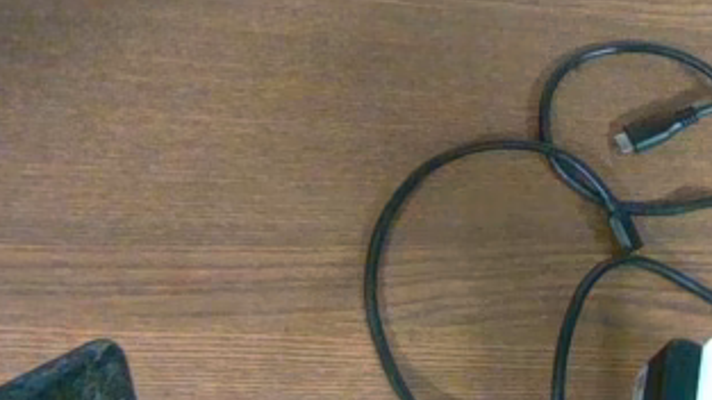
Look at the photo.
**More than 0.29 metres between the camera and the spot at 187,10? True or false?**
True

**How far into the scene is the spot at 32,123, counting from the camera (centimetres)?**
38.8 centimetres

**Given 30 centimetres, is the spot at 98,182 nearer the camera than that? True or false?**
False

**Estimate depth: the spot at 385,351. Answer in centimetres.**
34.6 centimetres

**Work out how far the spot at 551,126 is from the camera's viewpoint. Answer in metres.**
0.377 metres

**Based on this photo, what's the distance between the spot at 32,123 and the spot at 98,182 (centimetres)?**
4.5 centimetres

